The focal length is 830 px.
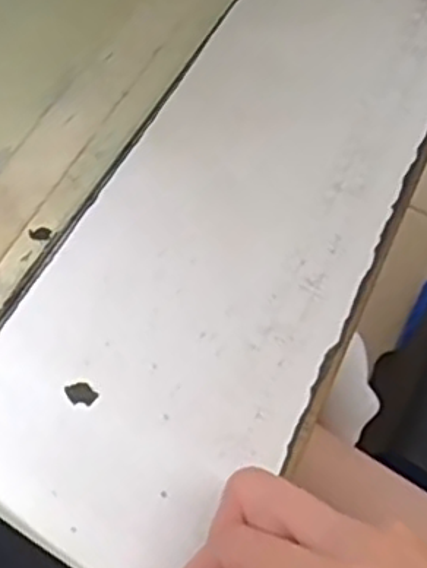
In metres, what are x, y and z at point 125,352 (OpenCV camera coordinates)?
(-0.034, 0.025, 0.317)

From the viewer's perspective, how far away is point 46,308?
32.0 cm

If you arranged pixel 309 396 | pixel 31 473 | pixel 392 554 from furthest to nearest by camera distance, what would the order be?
pixel 309 396
pixel 31 473
pixel 392 554

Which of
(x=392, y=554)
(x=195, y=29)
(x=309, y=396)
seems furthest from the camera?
(x=195, y=29)

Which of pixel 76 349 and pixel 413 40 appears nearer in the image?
pixel 76 349

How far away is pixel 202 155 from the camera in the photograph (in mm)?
361

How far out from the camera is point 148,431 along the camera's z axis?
0.304 meters

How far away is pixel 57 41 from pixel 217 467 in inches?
8.36

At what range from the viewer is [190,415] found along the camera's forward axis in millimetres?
310

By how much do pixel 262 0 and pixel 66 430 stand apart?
24.2 cm

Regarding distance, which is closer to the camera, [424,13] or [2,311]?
[2,311]

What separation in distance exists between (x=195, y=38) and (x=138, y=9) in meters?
0.036

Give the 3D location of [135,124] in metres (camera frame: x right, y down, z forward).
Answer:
(-0.035, -0.072, 0.366)

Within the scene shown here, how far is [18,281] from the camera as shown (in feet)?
1.061

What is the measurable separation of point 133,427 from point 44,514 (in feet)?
0.140

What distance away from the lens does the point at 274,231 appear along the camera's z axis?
35.2 centimetres

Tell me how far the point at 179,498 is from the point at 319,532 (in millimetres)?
56

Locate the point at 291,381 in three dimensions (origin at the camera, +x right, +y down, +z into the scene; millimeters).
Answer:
(28, 36, 323)

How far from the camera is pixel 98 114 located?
0.366 meters

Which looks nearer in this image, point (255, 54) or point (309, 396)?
point (309, 396)

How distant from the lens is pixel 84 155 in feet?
1.163

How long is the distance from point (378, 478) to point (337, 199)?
0.202 m

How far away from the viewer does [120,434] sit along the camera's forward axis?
0.302 meters
